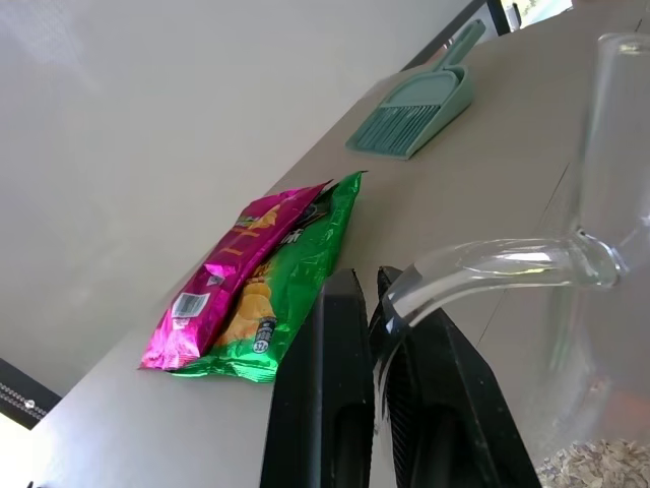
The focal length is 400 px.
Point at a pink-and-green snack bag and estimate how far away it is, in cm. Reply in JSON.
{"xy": [190, 324], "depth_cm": 30.3}
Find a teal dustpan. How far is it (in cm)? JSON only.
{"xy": [416, 111], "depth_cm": 42.9}
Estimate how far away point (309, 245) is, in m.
0.315
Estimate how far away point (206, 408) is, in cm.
28.3
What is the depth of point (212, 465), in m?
0.237
